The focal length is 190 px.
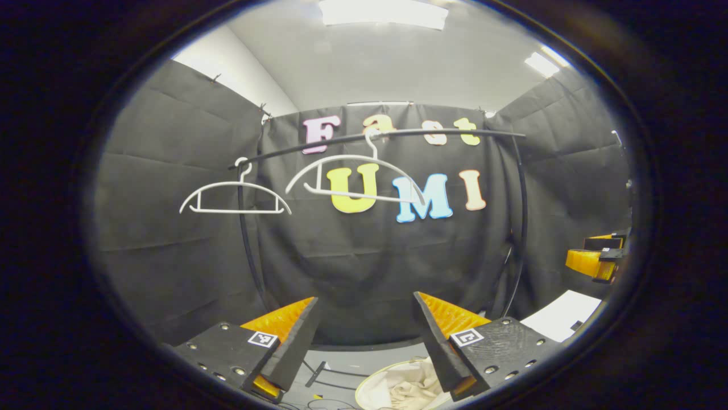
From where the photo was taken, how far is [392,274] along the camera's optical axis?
950 mm

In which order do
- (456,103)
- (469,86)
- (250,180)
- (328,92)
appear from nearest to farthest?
(250,180), (469,86), (456,103), (328,92)

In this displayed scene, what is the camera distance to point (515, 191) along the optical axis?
0.88 m

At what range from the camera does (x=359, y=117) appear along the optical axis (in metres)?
1.17

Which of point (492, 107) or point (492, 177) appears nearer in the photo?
point (492, 177)

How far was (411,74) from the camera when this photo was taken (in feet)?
6.17

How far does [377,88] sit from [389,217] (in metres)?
2.72

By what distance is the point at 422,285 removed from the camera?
0.94 meters

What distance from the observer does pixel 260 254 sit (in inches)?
36.51

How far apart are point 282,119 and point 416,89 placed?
7.242 ft

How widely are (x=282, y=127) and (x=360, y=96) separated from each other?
2.23 meters

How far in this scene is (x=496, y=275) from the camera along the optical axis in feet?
3.12

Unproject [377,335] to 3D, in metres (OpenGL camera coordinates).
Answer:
(0.092, -0.965, -0.923)

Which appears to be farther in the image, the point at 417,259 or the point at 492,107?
the point at 492,107

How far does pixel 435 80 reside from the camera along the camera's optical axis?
1.86 meters

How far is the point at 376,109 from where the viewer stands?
116.0 cm

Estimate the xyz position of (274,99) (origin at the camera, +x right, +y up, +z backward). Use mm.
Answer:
(-1456, 2022, -2214)

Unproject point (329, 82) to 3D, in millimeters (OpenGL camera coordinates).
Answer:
(-582, 2439, -2367)

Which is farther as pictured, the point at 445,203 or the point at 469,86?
the point at 469,86

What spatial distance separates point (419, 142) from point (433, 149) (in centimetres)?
10.4

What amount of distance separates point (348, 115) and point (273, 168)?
695 millimetres

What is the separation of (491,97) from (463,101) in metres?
0.51

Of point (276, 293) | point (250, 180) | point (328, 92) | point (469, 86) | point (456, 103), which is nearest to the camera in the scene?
point (276, 293)
